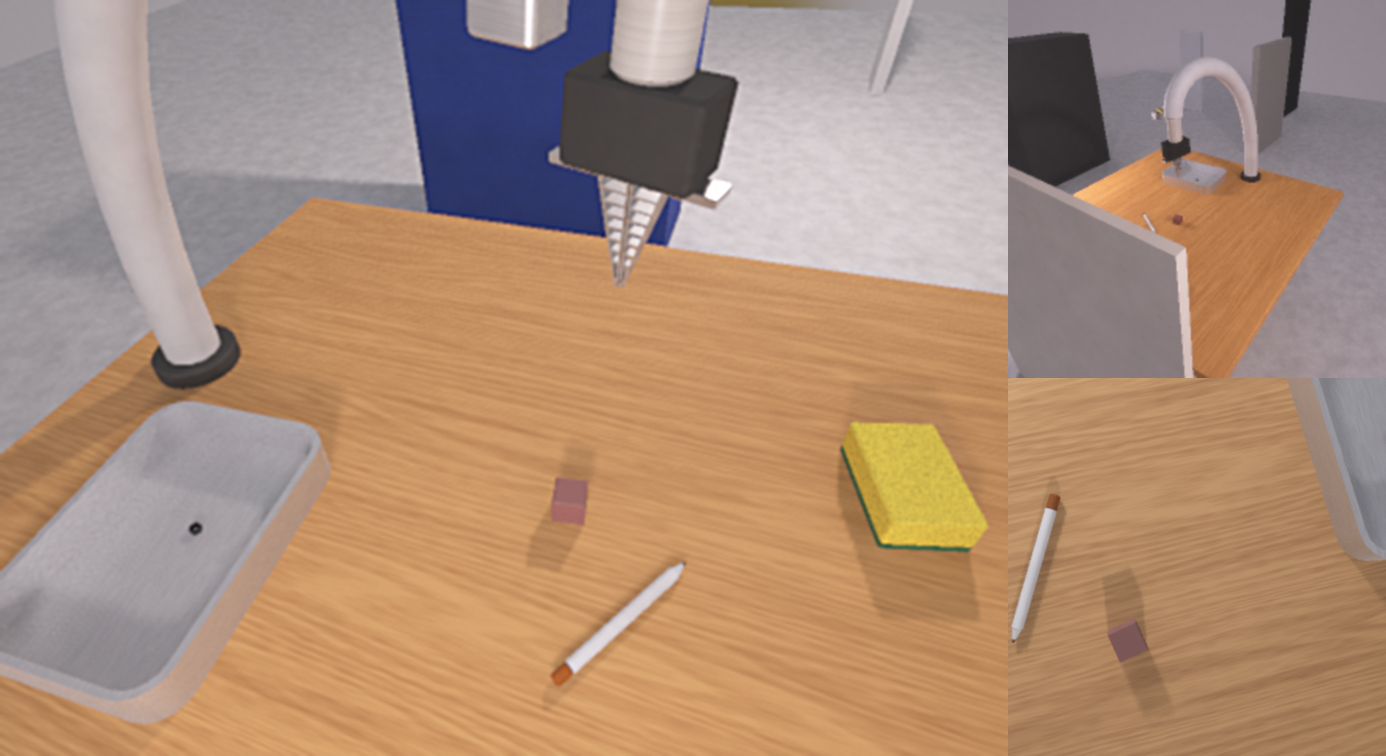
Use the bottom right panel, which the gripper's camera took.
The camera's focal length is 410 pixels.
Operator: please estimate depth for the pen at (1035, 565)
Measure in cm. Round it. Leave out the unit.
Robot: 35
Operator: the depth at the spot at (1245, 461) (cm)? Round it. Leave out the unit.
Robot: 40
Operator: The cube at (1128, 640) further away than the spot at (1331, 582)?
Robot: No
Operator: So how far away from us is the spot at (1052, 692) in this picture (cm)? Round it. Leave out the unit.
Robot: 36
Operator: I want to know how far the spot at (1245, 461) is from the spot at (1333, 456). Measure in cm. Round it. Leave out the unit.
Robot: 8
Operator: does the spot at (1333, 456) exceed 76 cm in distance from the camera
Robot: No
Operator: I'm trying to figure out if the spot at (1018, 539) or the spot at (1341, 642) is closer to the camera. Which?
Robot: spot at (1018, 539)
